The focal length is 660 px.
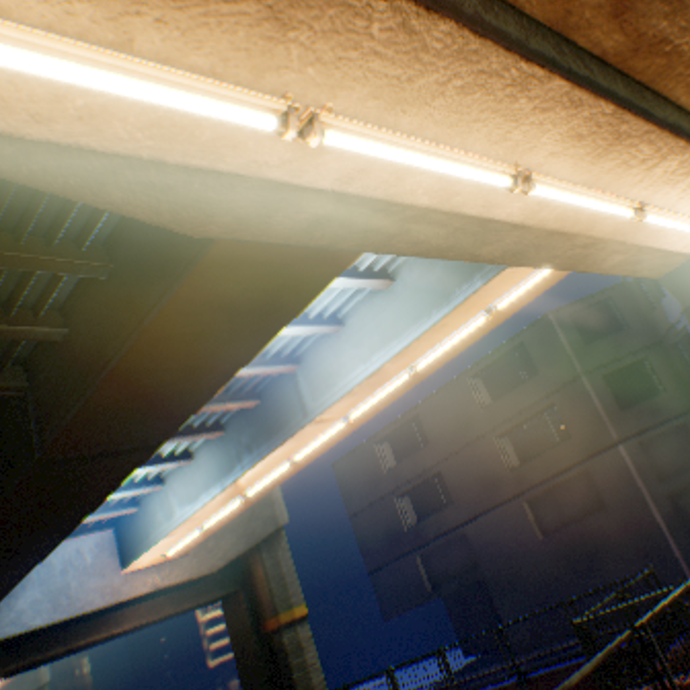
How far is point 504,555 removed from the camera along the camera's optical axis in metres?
30.3

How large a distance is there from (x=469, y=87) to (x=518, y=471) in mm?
27402

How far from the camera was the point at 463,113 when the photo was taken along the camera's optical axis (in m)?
4.17

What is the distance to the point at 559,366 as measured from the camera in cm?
2754

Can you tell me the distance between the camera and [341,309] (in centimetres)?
1407

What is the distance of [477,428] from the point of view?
102ft

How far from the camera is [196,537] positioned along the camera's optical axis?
2185 centimetres

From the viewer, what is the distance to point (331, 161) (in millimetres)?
4203

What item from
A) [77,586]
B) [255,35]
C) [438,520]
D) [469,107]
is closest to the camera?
[255,35]

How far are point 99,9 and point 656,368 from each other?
27659 millimetres

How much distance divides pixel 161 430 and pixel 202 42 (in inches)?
386

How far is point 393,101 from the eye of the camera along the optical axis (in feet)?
12.6

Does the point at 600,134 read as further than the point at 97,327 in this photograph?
No

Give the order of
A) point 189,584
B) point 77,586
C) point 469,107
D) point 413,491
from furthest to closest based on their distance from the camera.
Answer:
point 413,491
point 189,584
point 77,586
point 469,107

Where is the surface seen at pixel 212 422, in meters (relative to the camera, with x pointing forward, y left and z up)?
(17.41, 3.16, -1.78)

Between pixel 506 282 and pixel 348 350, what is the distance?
3.94 metres

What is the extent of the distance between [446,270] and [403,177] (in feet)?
24.3

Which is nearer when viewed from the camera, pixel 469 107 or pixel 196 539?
pixel 469 107

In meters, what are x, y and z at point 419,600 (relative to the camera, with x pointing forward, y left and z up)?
(34.31, -3.97, -12.33)

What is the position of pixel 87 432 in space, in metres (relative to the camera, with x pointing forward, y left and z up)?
(11.05, 3.87, -1.24)

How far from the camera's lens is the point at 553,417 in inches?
1134

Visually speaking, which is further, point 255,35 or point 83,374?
point 83,374

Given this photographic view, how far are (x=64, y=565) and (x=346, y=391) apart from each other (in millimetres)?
11860
